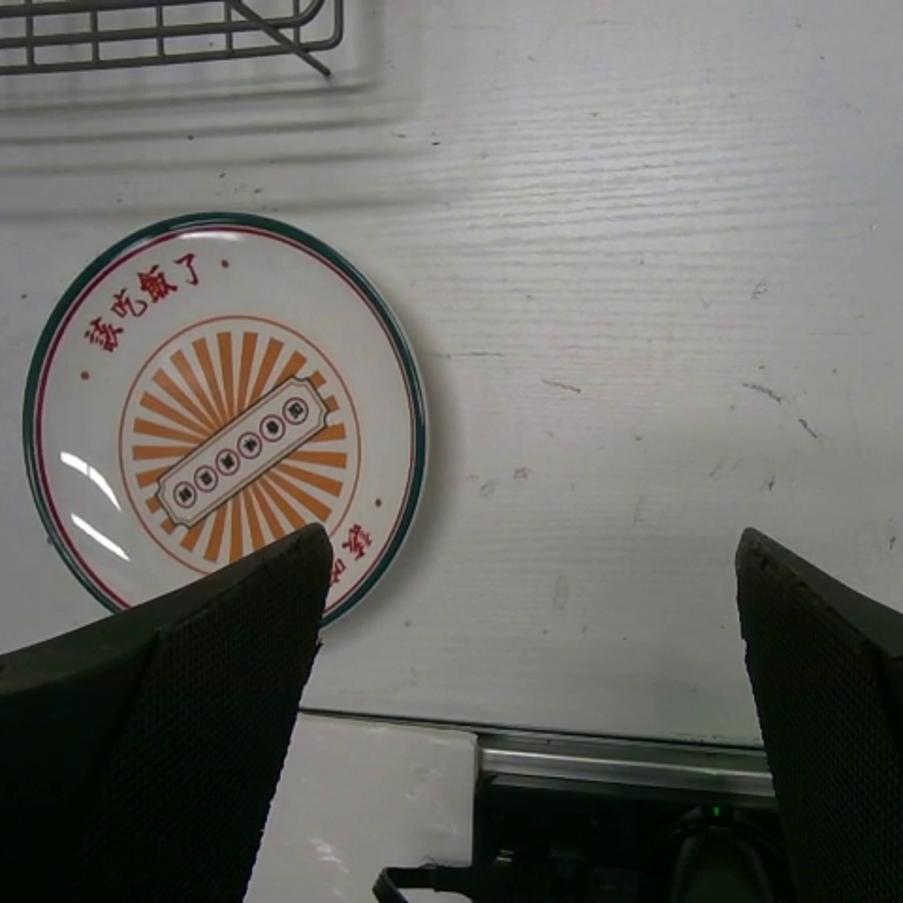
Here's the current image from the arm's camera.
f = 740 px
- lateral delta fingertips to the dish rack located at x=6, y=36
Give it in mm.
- I'd say 243 millimeters to the left.
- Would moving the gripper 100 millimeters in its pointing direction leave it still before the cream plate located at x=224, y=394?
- Yes
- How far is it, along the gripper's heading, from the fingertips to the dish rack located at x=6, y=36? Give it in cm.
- Estimated 27.0 centimeters.
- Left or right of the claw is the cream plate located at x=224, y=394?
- Left.
